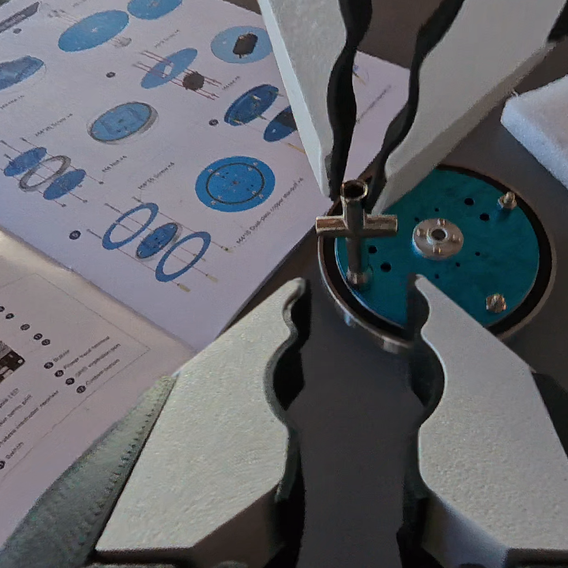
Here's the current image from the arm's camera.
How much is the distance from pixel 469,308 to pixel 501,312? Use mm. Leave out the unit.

12

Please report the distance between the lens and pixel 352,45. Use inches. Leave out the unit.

4.0

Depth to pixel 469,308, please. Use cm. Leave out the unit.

16.1

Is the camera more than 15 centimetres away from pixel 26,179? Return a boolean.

True

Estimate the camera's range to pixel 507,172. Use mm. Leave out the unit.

229

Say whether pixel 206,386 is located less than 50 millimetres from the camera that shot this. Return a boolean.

False

